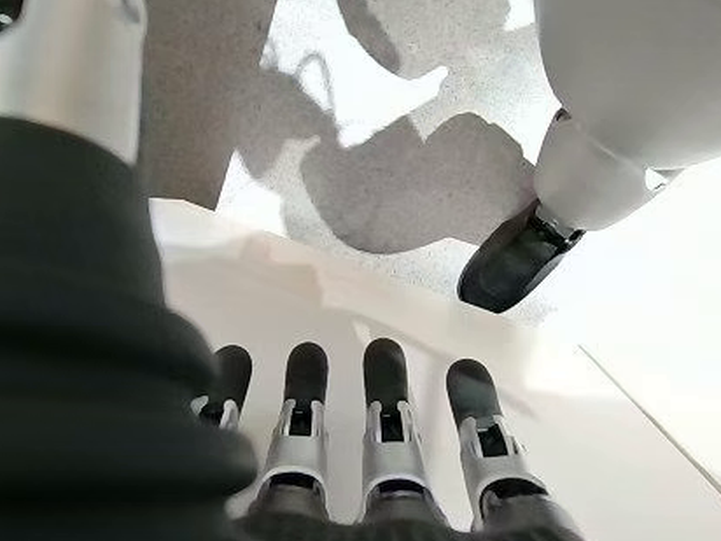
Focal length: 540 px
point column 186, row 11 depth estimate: 56.3 cm.
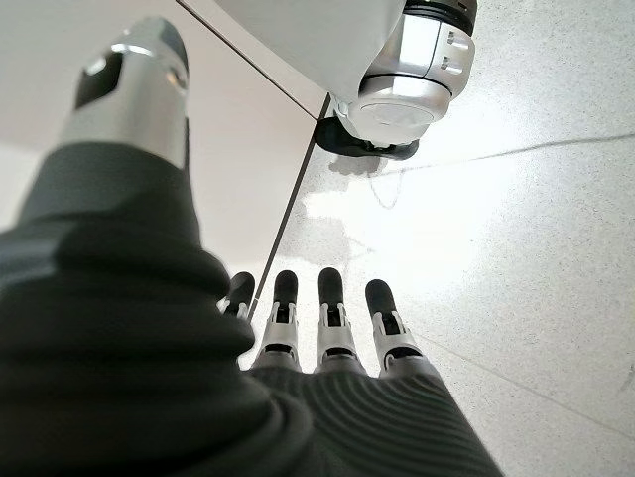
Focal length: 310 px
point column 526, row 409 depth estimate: 52.6 cm.
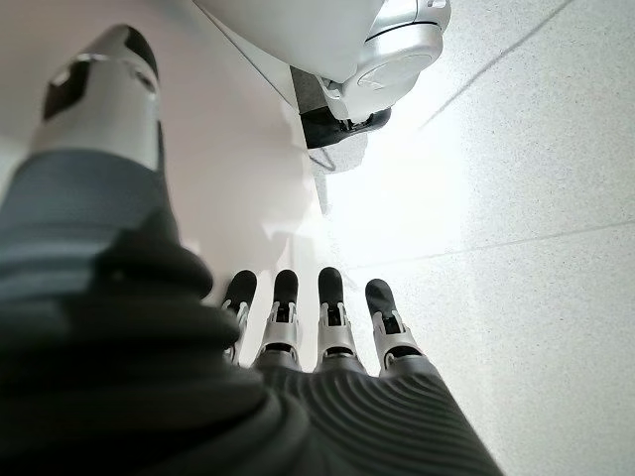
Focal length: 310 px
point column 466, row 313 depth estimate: 57.5 cm.
